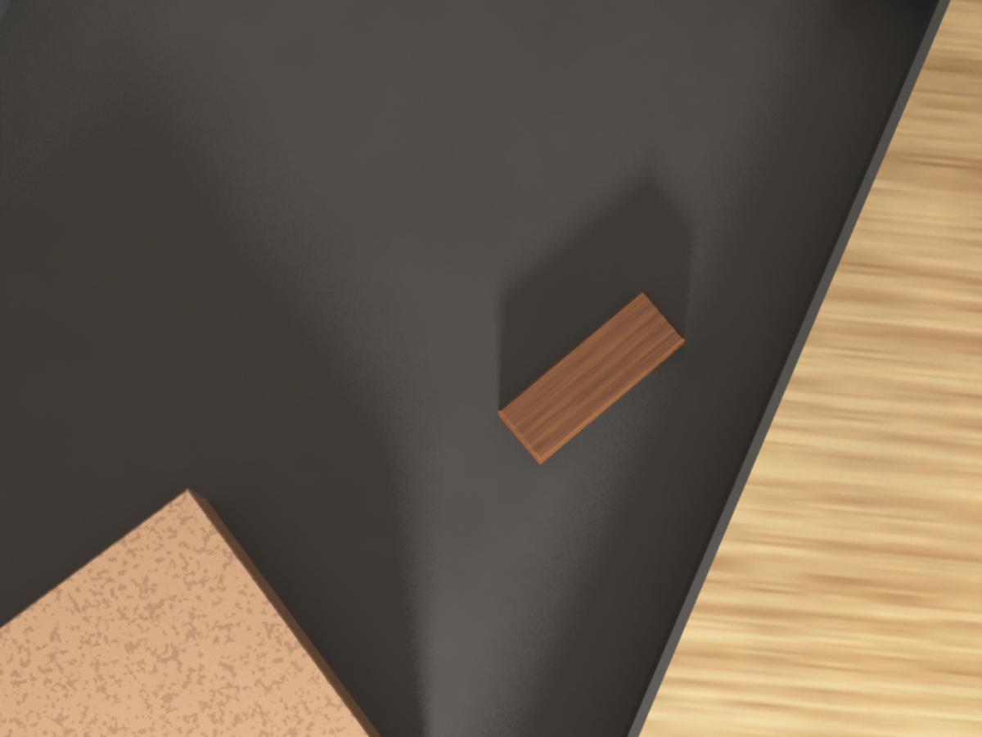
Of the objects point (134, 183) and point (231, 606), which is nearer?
point (231, 606)

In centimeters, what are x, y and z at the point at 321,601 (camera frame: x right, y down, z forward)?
(-7.7, 10.5, 145.5)

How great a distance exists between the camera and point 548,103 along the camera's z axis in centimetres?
147.7

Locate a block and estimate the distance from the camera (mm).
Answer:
(591, 377), 1439 mm

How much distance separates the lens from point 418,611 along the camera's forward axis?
4.772ft

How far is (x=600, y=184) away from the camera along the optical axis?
4.834 feet

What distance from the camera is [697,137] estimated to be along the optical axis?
1.475 meters

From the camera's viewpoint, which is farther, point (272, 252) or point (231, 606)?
point (272, 252)

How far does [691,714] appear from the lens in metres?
1.451

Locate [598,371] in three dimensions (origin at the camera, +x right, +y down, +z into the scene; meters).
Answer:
(0.048, 0.001, 1.440)

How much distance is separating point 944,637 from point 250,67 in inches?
16.14

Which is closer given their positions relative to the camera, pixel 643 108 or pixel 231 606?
pixel 231 606

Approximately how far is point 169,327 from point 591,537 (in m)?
0.215

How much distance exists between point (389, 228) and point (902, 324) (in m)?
0.238

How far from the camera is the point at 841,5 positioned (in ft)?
4.858

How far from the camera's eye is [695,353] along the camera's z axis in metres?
1.465

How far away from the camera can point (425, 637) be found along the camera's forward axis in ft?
4.768

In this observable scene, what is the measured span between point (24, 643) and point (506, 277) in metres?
0.277
